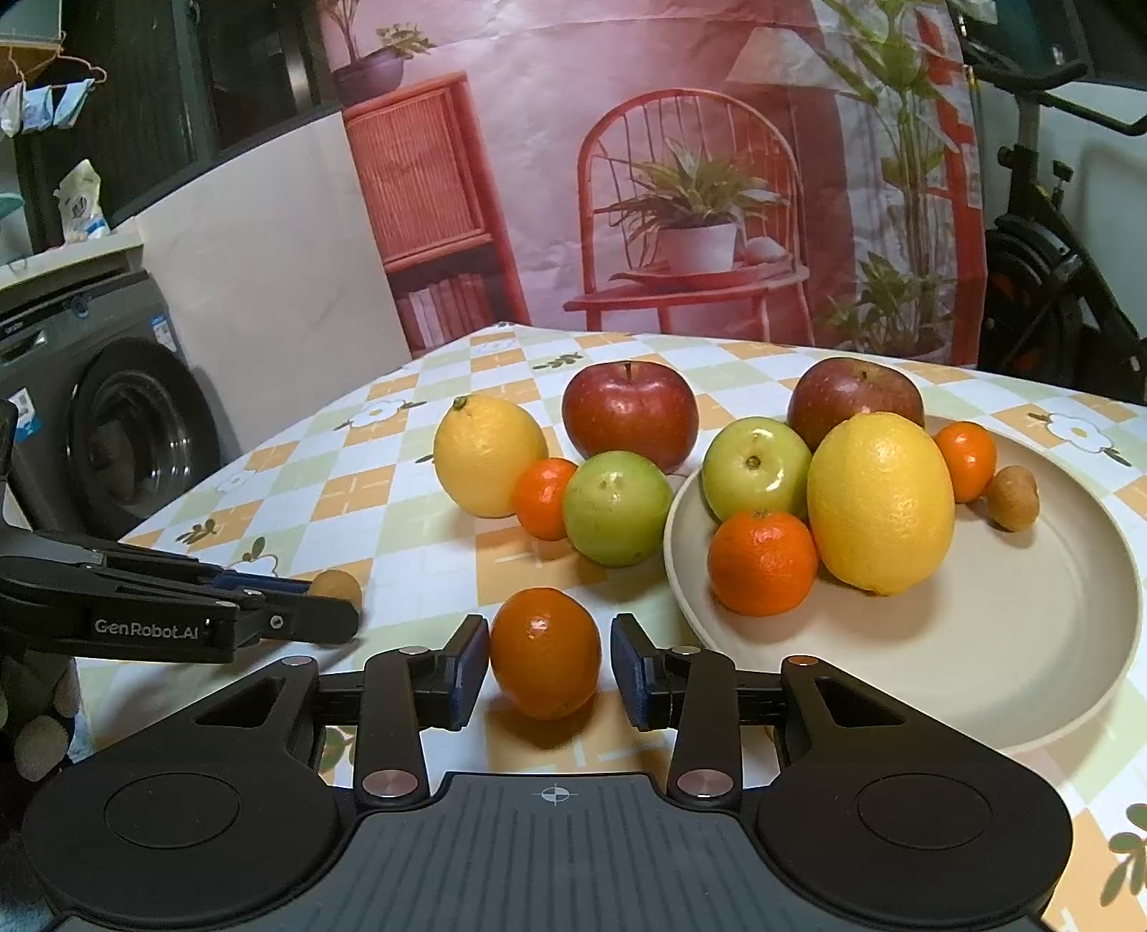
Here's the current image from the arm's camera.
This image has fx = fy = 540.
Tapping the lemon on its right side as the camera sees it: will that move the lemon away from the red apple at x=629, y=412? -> no
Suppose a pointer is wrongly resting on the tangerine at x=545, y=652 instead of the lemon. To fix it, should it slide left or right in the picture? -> right
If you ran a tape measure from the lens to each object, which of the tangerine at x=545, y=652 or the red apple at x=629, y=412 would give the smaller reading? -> the tangerine
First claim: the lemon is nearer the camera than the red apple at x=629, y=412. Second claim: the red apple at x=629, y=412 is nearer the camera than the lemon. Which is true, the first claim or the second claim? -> the first claim
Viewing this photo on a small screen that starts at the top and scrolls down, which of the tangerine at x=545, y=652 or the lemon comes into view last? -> the tangerine
